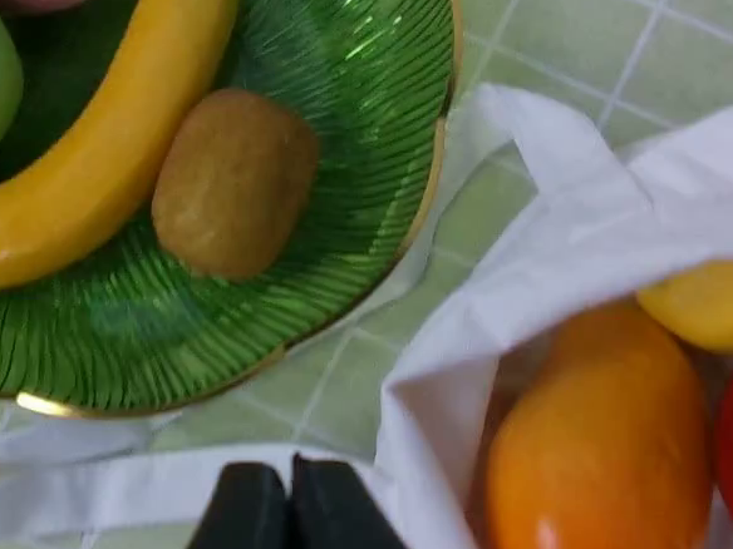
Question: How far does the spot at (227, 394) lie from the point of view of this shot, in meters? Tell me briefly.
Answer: Around 0.409 m.

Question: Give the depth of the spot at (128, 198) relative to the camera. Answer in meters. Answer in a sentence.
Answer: It's roughly 0.385 m from the lens.

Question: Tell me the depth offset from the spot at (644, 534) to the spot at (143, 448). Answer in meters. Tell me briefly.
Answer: by 0.073 m

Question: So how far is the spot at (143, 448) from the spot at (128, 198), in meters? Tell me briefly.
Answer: Estimated: 0.091 m.

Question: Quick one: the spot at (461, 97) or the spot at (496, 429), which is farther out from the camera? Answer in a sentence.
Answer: The farther one is the spot at (461, 97).

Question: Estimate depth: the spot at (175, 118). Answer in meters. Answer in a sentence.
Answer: The camera is 0.387 m from the spot at (175, 118).

